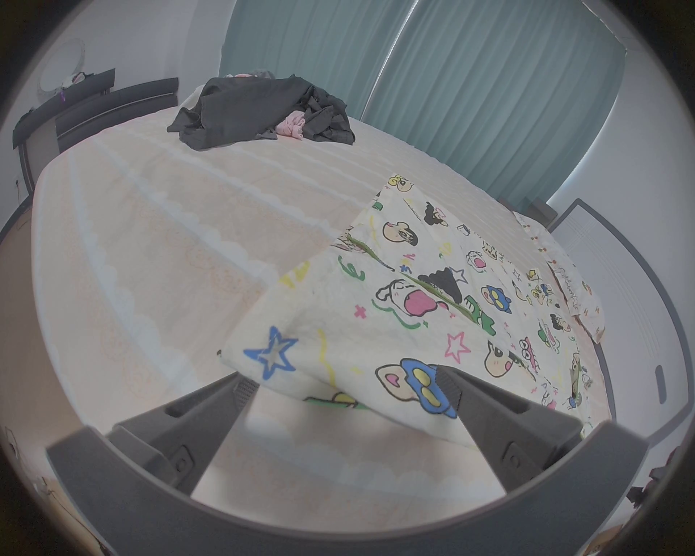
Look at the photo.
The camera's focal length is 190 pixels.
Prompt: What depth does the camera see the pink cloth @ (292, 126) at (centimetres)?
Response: 32.0 centimetres

